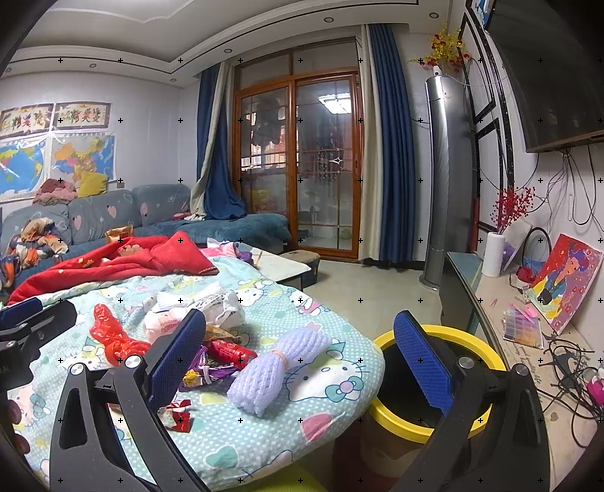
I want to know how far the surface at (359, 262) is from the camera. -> approximately 2.35 m
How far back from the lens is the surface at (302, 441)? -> approximately 0.16 m
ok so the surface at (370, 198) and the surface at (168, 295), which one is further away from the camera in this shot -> the surface at (370, 198)
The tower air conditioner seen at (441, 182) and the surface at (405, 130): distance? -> approximately 0.62 m
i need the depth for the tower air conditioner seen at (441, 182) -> approximately 1.50 m
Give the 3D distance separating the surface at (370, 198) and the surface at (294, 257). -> approximately 0.90 m
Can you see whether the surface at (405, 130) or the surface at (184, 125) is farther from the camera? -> the surface at (184, 125)
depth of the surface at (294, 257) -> approximately 1.82 m
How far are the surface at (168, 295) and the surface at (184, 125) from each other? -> approximately 3.57 m
